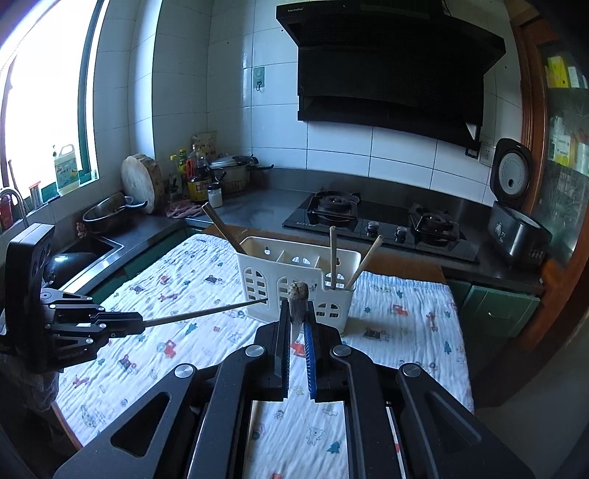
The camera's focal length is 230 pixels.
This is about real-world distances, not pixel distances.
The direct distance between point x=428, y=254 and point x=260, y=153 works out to 100.6cm.
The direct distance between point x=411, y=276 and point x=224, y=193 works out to 98.0cm.
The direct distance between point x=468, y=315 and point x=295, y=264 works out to 69.1cm.
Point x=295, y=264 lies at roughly 39.6cm from the camera.
